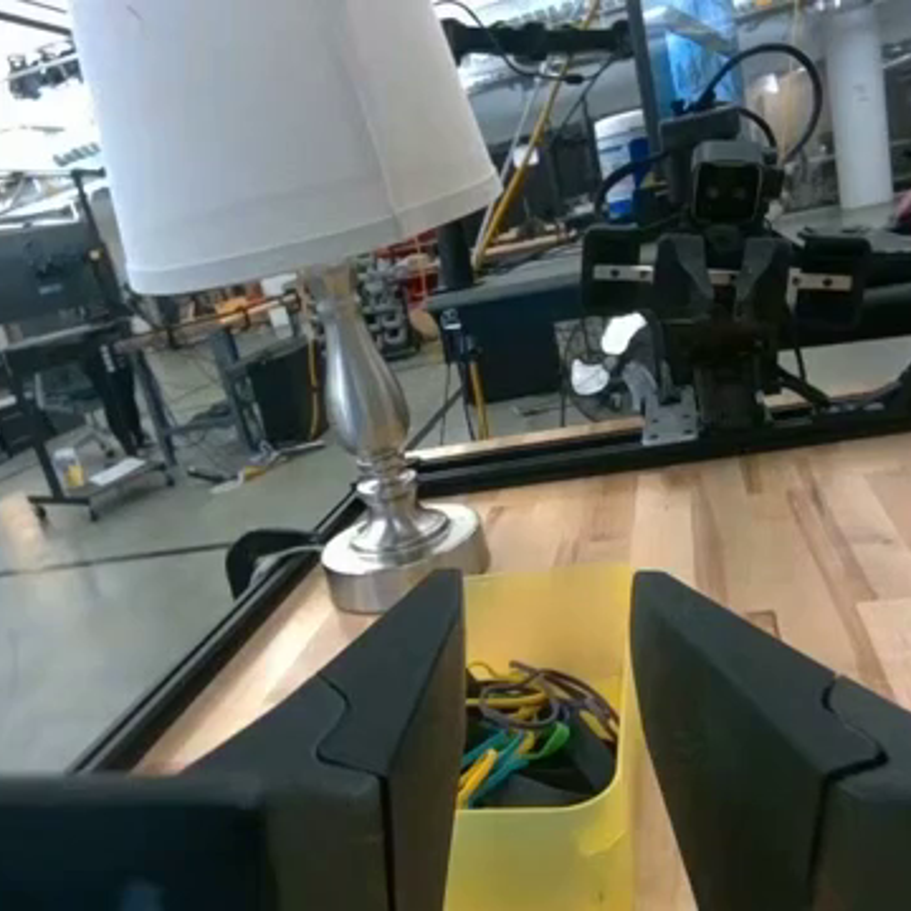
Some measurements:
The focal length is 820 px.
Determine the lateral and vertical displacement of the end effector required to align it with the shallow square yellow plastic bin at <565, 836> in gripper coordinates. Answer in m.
You'd move 0.016 meters to the right and 0.129 meters down.

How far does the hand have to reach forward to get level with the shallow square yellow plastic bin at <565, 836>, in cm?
9.1 centimeters in the pointing direction.

